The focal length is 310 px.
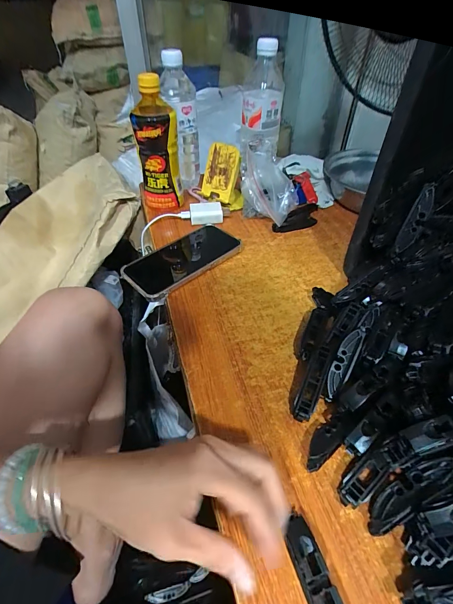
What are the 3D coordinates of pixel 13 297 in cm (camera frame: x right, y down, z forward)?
(-46.8, -1.0, 68.2)

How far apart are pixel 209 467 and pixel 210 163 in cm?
47.9

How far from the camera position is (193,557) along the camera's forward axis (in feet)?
0.571

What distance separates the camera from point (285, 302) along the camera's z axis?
39.4 cm

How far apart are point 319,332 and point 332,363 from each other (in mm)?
46

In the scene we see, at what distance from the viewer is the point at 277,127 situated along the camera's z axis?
0.555 meters

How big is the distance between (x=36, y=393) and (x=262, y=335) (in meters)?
0.241

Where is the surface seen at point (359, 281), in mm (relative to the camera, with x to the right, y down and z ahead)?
(153, -23, 356)

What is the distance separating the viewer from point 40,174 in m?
1.252

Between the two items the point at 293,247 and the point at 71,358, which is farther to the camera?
the point at 293,247

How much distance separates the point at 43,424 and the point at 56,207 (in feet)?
1.983

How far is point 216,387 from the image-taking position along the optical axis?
0.312 metres

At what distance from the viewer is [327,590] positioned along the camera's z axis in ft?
0.639

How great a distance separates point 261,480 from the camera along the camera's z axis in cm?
20.1

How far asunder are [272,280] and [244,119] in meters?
0.316

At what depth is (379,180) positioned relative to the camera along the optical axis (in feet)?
1.083

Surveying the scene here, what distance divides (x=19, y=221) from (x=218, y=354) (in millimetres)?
624

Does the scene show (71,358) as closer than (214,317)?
Yes

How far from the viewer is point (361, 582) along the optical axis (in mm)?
210

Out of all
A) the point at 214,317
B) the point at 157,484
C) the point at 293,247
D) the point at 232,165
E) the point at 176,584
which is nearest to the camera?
the point at 157,484

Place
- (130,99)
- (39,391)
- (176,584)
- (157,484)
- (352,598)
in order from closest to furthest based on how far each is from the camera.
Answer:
1. (157,484)
2. (352,598)
3. (39,391)
4. (176,584)
5. (130,99)

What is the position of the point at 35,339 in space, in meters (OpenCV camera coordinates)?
(-0.198, 0.039, 0.322)

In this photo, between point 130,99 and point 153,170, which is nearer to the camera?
point 153,170
